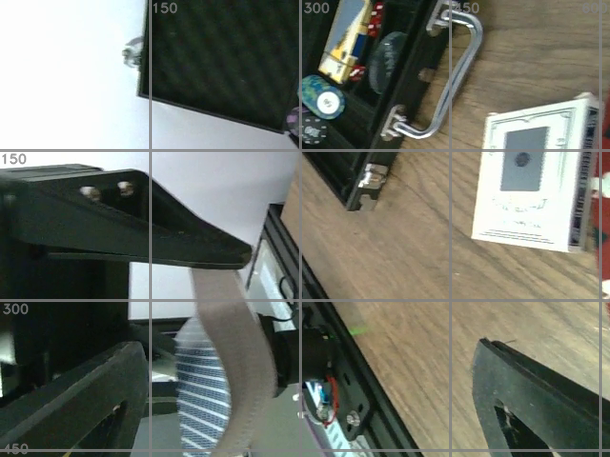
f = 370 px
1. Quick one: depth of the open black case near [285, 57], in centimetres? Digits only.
50.2
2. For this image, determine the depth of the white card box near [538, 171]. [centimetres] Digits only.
22.8
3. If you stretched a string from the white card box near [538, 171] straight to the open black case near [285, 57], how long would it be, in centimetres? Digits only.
37.7
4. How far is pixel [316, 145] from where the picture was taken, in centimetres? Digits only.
50.0
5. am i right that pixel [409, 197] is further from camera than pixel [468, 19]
yes
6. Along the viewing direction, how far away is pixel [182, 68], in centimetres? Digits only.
48.9
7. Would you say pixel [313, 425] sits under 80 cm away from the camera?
yes
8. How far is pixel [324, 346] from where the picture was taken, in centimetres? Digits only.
44.6
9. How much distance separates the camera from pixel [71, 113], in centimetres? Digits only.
50.3
